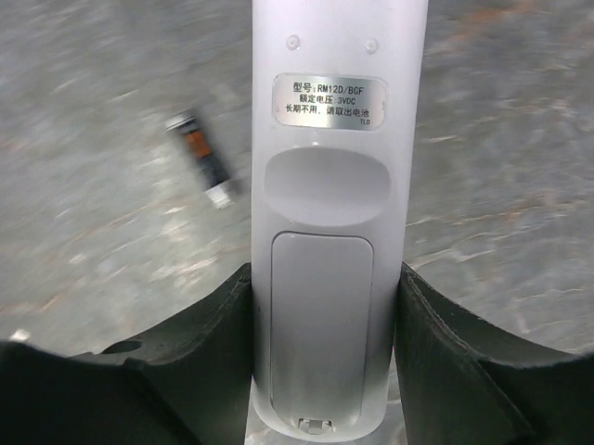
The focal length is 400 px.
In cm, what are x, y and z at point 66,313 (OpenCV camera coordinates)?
(-11.2, 4.5, 20.5)

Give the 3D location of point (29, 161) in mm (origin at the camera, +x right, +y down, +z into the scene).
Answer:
(-116, -27, 183)

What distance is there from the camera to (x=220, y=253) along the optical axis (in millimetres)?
193

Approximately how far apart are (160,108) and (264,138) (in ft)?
0.29

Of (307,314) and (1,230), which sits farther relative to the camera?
(1,230)

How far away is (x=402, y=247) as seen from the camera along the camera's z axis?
112 millimetres

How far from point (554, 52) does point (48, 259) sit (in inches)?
9.68

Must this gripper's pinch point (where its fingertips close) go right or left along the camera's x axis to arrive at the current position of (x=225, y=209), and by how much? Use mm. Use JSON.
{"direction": "left", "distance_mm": 43}

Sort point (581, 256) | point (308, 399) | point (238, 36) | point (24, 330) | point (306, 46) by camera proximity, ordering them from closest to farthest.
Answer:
point (306, 46), point (308, 399), point (238, 36), point (581, 256), point (24, 330)

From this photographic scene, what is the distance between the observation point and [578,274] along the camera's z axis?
0.19 metres

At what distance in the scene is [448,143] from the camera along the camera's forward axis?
0.17 m

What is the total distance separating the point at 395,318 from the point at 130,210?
0.13m

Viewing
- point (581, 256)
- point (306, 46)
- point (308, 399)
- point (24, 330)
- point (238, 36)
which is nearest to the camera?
point (306, 46)

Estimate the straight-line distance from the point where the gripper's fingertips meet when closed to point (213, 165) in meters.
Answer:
0.07

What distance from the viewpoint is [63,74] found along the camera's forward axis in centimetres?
17.2

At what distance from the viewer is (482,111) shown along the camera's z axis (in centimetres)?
17.0

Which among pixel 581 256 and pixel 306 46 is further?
pixel 581 256

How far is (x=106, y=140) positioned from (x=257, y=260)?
4.21 inches

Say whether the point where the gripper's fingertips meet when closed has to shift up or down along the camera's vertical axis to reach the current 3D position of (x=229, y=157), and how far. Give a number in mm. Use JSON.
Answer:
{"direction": "up", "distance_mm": 46}

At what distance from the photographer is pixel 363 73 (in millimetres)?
95

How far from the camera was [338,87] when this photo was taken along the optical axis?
9.6cm

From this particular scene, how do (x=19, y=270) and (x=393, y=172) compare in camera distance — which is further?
(x=19, y=270)

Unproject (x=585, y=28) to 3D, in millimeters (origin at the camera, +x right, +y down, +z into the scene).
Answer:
(122, -82, 159)

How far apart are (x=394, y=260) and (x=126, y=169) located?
0.426ft

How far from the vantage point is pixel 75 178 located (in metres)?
0.18

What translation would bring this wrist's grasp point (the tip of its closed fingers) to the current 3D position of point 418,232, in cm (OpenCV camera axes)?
(4.7, -1.3, 3.8)

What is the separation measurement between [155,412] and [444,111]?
16.0cm
